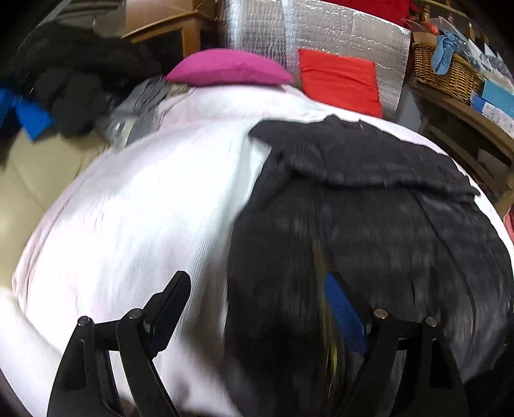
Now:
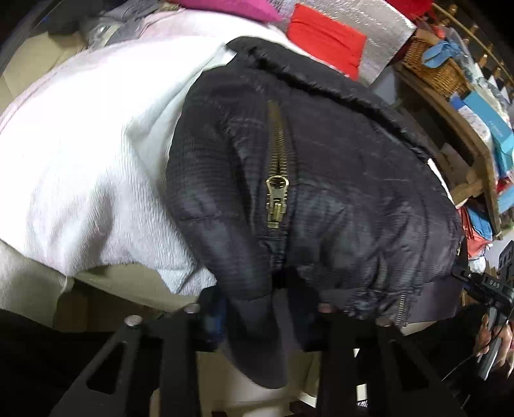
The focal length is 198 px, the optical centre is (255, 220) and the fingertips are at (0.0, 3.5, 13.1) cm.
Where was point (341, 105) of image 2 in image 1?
[384, 191]
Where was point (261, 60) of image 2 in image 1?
[292, 171]
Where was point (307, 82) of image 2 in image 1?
[346, 181]
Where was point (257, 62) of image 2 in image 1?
[288, 170]
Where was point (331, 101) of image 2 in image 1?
[374, 192]
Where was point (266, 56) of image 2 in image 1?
[297, 166]
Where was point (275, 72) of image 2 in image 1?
[310, 180]
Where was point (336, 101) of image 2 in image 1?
[378, 189]
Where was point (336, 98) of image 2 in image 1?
[379, 186]
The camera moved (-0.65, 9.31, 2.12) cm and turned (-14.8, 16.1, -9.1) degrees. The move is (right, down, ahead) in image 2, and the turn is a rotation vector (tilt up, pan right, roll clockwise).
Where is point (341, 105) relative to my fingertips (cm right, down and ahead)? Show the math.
In image 1: (384, 191)
Lens distortion: too large to triangulate
Depth by eye ≈ 22.2 cm
Right of the camera ≈ 12.0 cm
Down from the camera ≈ -15.9 cm
From the fingertips = (right, down, depth) - fingertips = (12.0, -15.9, 22.2) - (0.0, 3.5, 13.1) = (12.0, -19.4, 9.1) cm
Between the fingers? no
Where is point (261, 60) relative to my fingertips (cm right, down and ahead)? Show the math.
In image 1: (292, 171)
Lens distortion: too large to triangulate
Depth by eye ≈ 19.6 cm
Right of the camera ≈ 0.7 cm
Down from the camera ≈ -20.9 cm
From the fingertips = (right, down, depth) - fingertips = (0.7, -20.9, 19.6) - (0.0, 3.5, 13.1) = (0.7, -24.4, 6.5) cm
Between the fingers? no
